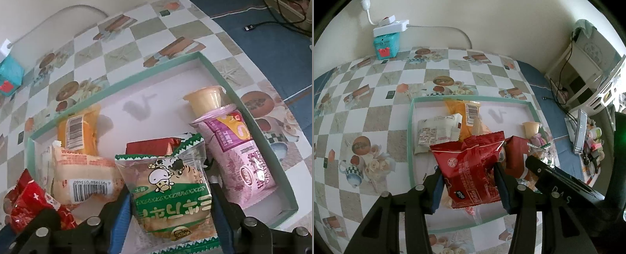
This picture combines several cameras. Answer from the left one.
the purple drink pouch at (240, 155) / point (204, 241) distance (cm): 7.9
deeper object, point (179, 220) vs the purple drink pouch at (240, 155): purple drink pouch at (240, 155)
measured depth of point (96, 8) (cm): 36.4
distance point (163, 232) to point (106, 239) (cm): 4.1
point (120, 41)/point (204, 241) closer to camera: point (204, 241)
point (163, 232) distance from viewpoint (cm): 9.6
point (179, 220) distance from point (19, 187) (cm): 12.1
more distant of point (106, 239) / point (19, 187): point (19, 187)
